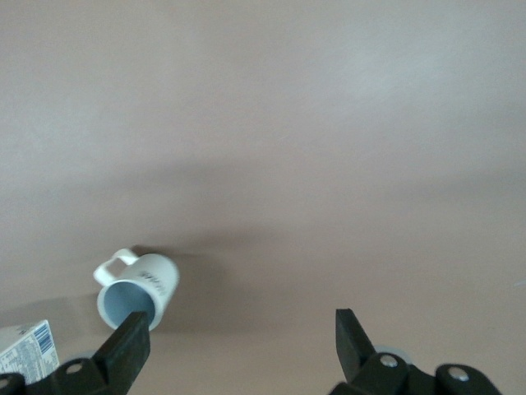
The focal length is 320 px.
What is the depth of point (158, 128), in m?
0.463
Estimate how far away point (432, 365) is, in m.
0.543
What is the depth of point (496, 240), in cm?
48.6
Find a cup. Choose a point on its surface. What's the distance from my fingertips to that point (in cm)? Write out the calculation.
Where the fingertips would meet: at (244, 314), depth ≈ 16.4 cm
Cup: at (145, 287), depth ≈ 41.0 cm
Forward = object depth − fingertip depth = 41.0 − 16.4 = 24.6 cm
Right of the fingertips ≈ -14.4 cm
Down from the fingertips ≈ 5.5 cm
Straight-line distance = √(forward² + right² + down²) = √(24.6² + (-14.4)² + 5.5²) = 29.0 cm
